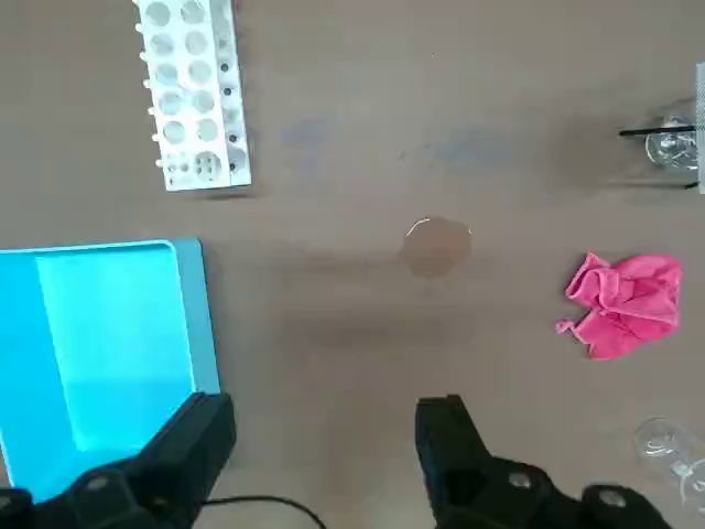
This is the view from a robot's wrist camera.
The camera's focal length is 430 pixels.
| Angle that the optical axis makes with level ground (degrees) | 79 deg |
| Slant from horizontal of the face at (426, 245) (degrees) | 0 deg |
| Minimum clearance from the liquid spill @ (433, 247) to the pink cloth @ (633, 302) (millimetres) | 139 millimetres |
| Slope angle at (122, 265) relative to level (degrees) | 1 deg |
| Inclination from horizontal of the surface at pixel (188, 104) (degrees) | 6 deg |
